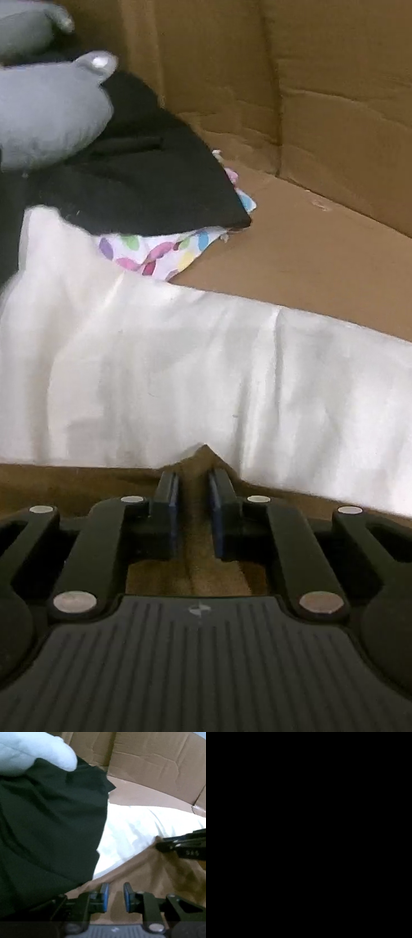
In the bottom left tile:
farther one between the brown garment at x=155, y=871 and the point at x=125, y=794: point at x=125, y=794
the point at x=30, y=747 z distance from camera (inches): 5.3
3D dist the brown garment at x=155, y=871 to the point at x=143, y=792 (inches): 8.6
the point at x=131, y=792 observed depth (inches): 13.0
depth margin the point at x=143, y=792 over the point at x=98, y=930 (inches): 11.1
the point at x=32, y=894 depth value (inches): 4.7
